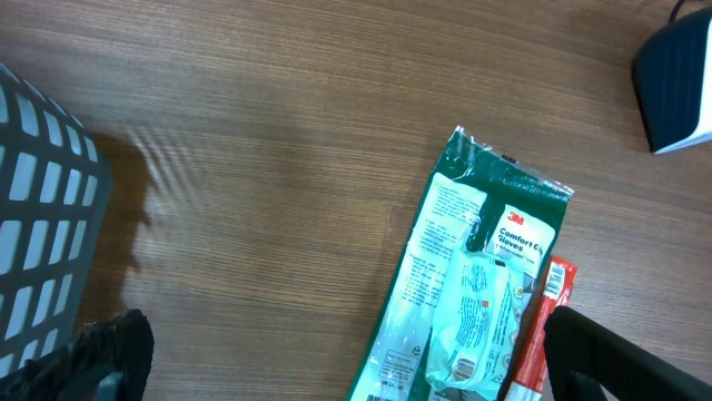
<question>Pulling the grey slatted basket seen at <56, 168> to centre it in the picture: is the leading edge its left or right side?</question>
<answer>right</answer>
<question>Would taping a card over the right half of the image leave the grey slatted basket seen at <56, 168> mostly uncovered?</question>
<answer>yes</answer>
